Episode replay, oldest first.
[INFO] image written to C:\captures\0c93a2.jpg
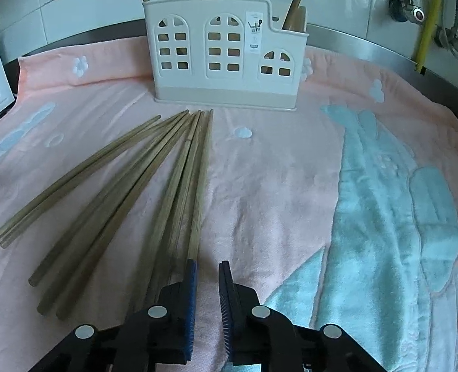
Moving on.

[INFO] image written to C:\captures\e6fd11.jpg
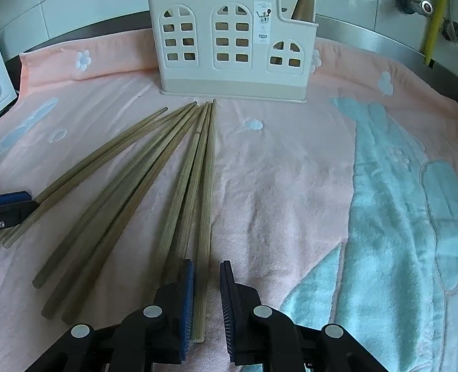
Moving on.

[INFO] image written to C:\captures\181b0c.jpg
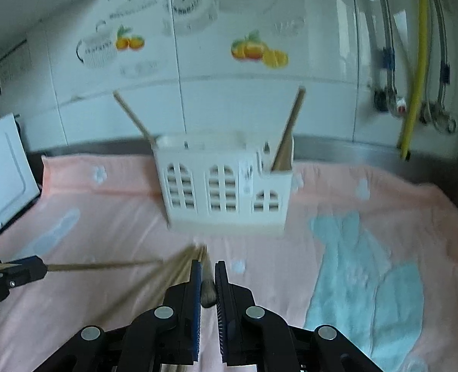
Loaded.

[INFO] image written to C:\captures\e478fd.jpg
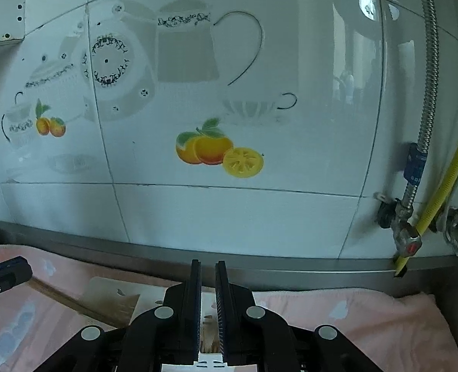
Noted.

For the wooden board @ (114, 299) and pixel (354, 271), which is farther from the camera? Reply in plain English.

Of the wooden board @ (114, 299) and pixel (354, 271), the more remote from the camera is pixel (354, 271).

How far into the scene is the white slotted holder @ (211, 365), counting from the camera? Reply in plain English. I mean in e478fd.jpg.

The distance from the camera to the white slotted holder @ (211, 365) is 22.6 cm.

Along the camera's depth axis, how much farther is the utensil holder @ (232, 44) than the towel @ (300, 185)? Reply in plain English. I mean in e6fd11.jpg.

The additional distance from the camera to the utensil holder @ (232, 44), beyond the towel @ (300, 185), is 5.7 cm.

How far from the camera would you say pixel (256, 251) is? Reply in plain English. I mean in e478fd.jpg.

In camera coordinates, pixel (256, 251) has a depth of 32.8 cm.

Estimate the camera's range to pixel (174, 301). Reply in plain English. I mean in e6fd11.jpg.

Pixel (174, 301) is at a depth of 7.7 cm.

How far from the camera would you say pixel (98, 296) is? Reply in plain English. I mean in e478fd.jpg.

The distance between the lens and pixel (98, 296) is 23.3 cm.

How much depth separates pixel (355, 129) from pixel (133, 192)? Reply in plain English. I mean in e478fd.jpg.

The difference in camera distance, pixel (133, 192) minus pixel (355, 129), is 6.8 cm.

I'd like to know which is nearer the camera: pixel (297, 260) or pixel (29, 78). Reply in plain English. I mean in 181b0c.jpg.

Comparing pixel (297, 260) and pixel (29, 78), the smaller distance from the camera belongs to pixel (297, 260).

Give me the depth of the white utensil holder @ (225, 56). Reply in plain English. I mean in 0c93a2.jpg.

Seen from the camera, the white utensil holder @ (225, 56) lies at a depth of 24.4 cm.

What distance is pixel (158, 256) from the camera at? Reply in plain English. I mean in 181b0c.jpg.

Pixel (158, 256) is at a depth of 31.8 cm.

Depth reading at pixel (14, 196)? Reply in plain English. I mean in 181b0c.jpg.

The depth of pixel (14, 196) is 40.1 cm.

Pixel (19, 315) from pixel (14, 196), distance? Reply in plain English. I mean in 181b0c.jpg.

The vector from pixel (19, 315) to pixel (14, 196) has a length of 35.5 cm.

